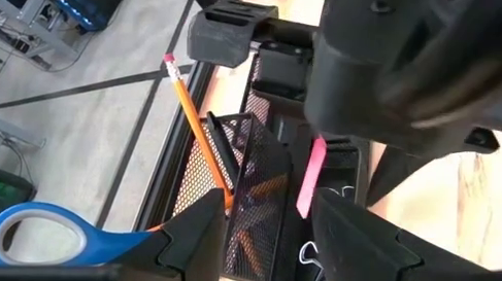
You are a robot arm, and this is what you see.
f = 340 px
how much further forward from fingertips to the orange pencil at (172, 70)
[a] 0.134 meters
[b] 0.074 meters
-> [a]
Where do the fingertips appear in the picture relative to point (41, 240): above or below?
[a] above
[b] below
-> [a]
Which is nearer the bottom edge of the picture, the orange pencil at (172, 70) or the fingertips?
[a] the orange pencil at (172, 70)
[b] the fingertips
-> [b]
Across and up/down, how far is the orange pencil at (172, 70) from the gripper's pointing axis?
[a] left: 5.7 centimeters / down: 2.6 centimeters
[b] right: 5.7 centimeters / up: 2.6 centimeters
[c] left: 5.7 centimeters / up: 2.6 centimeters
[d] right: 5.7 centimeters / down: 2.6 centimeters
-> [c]
